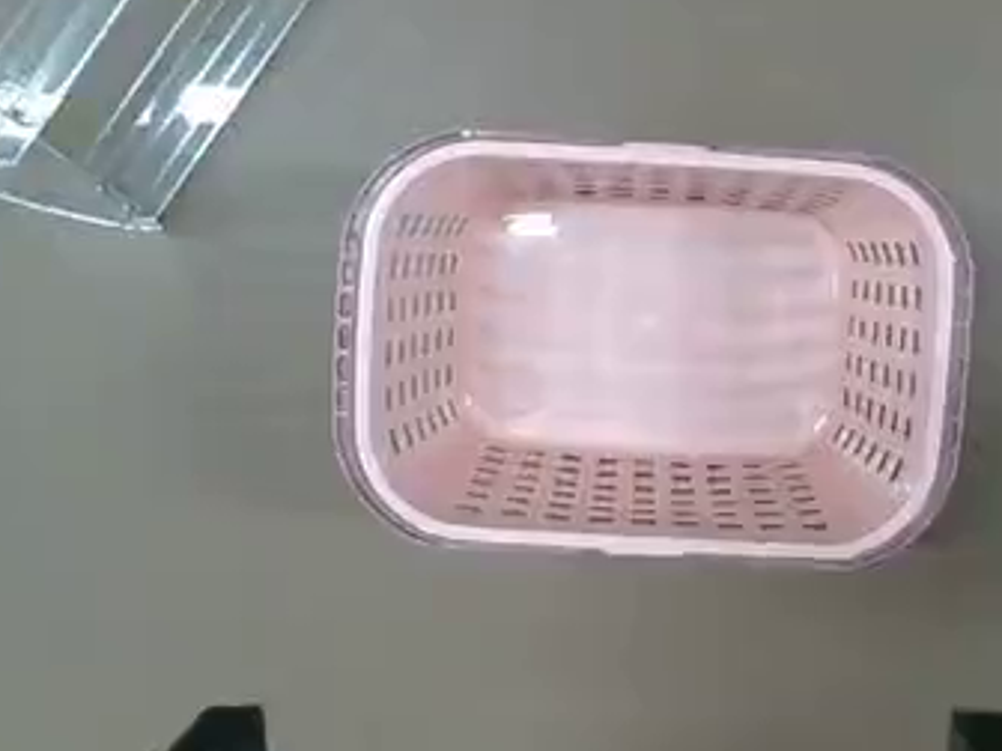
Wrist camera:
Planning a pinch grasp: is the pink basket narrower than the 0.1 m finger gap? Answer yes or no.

No.

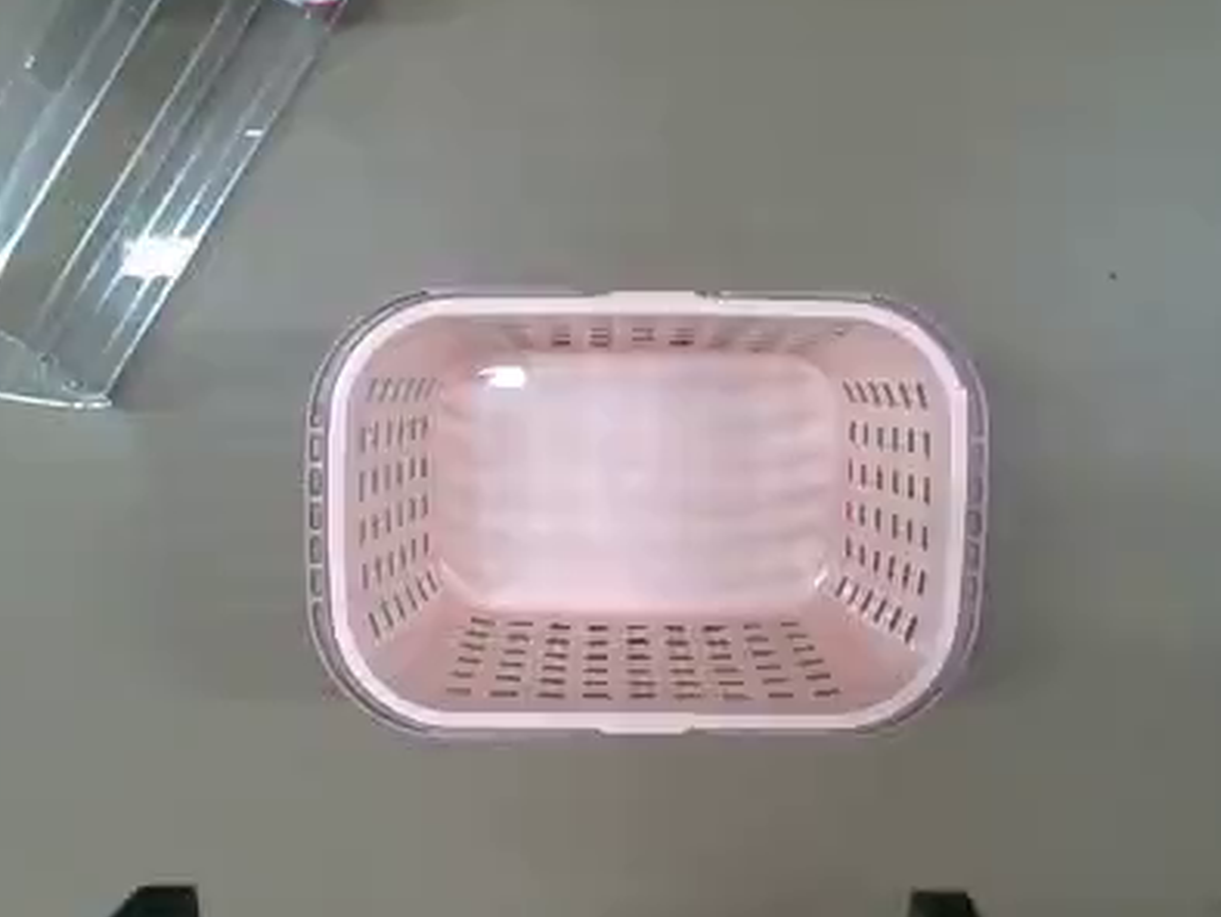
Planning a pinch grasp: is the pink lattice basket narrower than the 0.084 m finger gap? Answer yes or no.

No.

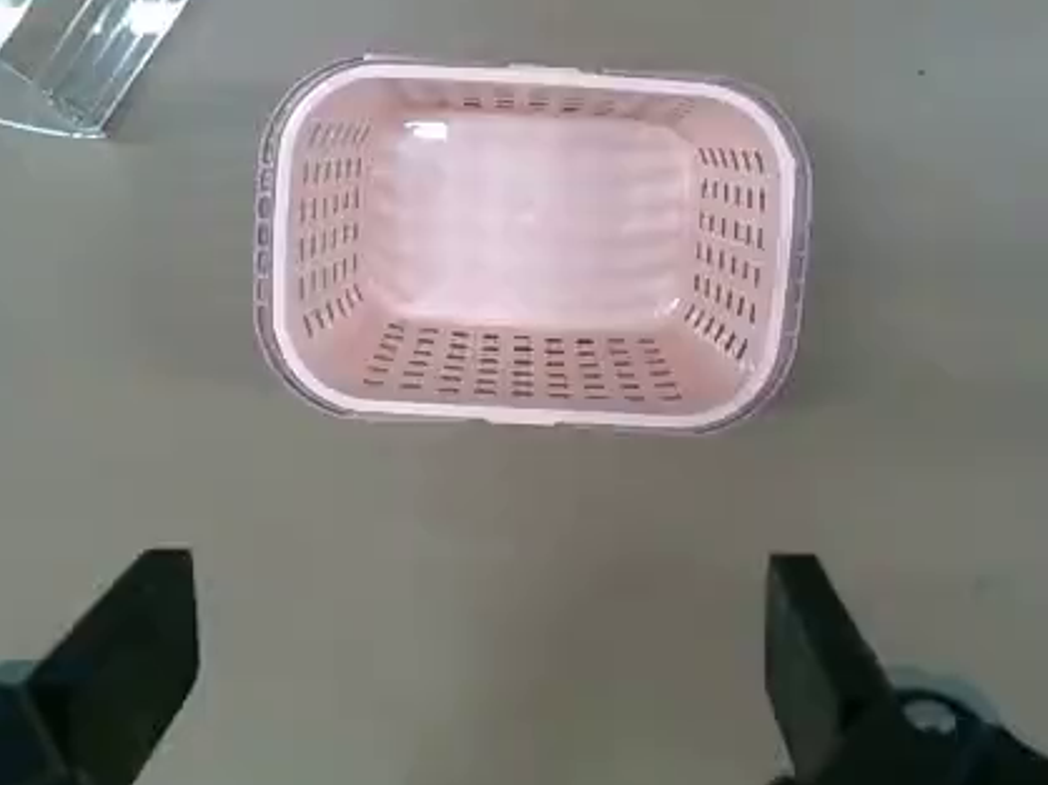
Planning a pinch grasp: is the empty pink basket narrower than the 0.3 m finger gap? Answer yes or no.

Yes.

